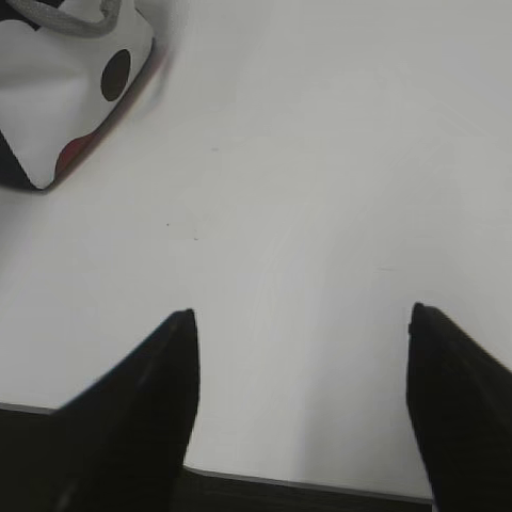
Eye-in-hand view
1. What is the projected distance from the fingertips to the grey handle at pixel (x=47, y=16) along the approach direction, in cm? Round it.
30 centimetres
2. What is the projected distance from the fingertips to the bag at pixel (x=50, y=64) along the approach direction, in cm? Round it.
32 centimetres
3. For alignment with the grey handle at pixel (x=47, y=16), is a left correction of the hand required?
yep
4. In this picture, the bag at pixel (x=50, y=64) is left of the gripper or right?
left
